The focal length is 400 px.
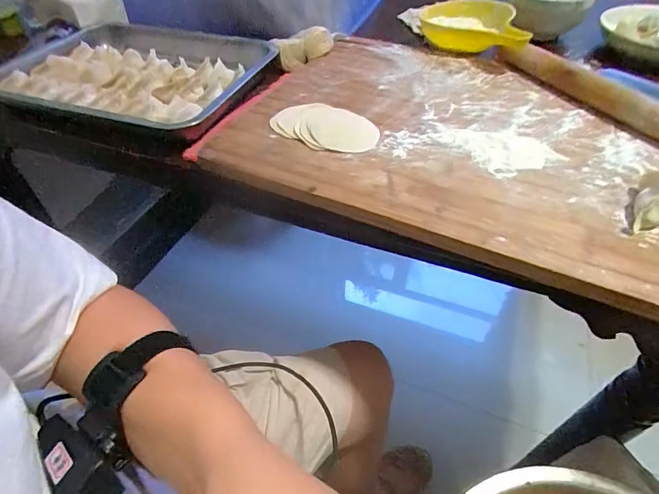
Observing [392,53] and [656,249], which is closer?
[656,249]

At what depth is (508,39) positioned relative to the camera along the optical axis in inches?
21.61

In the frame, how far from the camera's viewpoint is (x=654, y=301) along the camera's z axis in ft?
0.989

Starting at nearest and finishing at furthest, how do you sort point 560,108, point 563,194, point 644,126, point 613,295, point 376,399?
point 613,295 < point 563,194 < point 644,126 < point 560,108 < point 376,399

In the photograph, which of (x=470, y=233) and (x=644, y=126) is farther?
(x=644, y=126)

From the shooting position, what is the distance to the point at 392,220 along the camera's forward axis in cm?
35.9

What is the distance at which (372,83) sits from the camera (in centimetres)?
54.7

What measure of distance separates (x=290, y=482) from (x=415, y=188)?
28.3cm

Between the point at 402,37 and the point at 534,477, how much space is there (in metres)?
0.704

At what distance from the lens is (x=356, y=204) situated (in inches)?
14.88

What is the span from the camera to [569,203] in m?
0.375

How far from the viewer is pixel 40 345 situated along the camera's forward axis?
9.93 inches

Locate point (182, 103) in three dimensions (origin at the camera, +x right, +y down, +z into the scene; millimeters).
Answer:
(-195, -191, 527)

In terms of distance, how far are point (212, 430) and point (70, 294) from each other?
0.147 metres

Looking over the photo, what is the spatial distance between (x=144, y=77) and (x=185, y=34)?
0.567 ft

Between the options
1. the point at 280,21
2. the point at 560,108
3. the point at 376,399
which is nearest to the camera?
the point at 560,108

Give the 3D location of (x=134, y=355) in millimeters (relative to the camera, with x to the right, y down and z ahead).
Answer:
(-132, 73, 266)

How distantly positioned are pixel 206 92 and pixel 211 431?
1.544 feet

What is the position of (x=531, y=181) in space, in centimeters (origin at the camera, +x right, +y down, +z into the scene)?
(20.0, -6.5, 39.6)

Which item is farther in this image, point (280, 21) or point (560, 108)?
point (280, 21)

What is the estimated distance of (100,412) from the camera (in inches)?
9.93

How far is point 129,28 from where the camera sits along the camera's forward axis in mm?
693

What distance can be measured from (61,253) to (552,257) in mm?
379
